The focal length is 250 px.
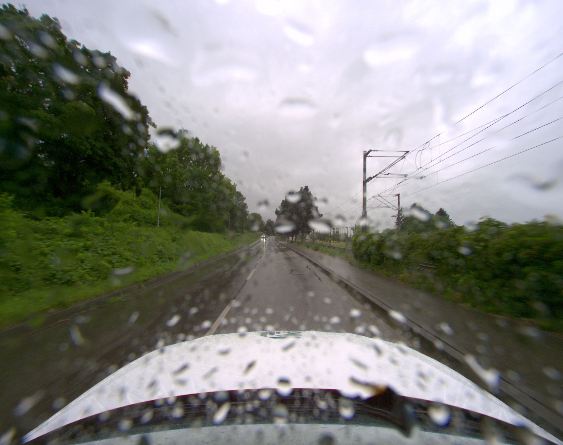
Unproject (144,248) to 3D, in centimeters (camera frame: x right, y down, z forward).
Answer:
(-571, 110, 1030)

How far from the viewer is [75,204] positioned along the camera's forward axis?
53.2 ft

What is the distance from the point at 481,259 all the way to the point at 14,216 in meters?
10.4

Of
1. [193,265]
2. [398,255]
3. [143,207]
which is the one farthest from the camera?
[143,207]

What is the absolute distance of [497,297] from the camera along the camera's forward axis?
4.45 m

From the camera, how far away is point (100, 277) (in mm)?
7321

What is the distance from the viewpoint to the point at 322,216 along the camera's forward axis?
141 feet

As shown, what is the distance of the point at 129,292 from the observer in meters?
7.11

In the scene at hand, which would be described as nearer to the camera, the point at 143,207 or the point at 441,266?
the point at 441,266

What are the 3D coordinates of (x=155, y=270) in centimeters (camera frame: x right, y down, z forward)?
(-457, 173, 889)

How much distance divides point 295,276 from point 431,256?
4.86 metres

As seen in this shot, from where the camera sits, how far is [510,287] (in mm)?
4190

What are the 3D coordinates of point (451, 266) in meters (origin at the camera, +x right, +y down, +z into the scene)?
(3.97, 1.02, 5.87)

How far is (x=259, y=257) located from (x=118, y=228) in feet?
33.2

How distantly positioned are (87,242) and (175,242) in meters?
7.95

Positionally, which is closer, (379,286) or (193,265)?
(379,286)

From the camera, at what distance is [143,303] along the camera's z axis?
26.6ft

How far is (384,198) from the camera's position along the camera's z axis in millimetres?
29451

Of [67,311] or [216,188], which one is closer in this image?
[67,311]

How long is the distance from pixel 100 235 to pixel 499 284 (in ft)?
39.1

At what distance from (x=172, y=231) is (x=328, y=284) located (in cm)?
1245

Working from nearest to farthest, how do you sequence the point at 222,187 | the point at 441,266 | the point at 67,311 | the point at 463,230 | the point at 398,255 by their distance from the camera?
the point at 67,311, the point at 463,230, the point at 441,266, the point at 398,255, the point at 222,187

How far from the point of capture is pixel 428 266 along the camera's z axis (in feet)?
23.9
